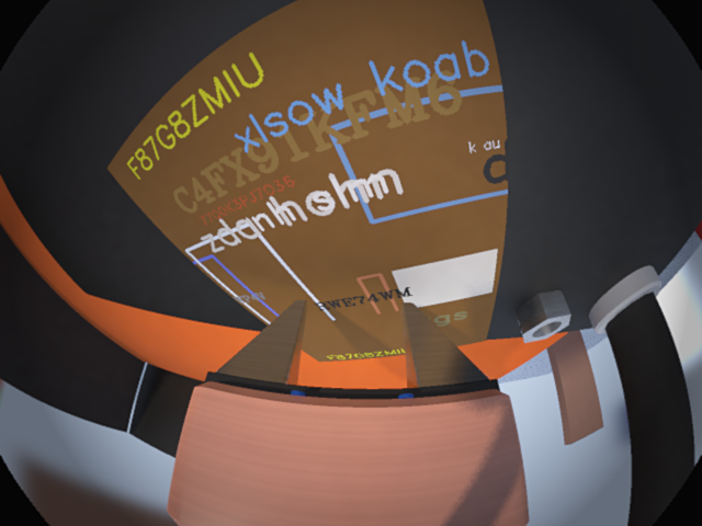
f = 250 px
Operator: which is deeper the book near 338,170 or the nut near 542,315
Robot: the nut
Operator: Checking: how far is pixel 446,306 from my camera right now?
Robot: ~5.1 inches
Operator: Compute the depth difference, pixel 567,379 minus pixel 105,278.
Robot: ~56.9 inches
